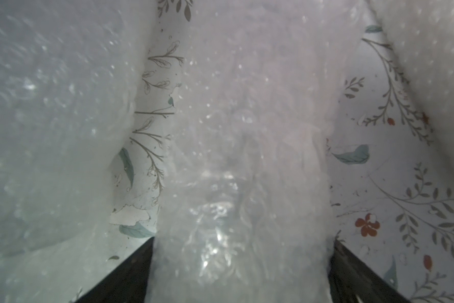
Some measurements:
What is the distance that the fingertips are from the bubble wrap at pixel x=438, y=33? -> 0.169 metres away.
